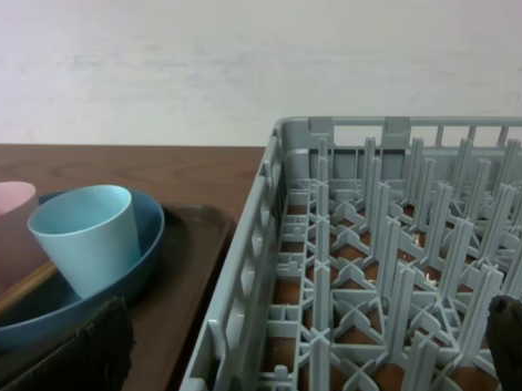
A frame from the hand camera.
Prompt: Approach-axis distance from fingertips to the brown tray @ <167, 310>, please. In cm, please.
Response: 17.4 centimeters

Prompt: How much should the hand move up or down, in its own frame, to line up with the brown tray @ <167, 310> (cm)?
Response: down by 15.1 centimeters

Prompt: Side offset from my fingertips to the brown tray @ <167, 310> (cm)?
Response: left by 11.9 centimeters

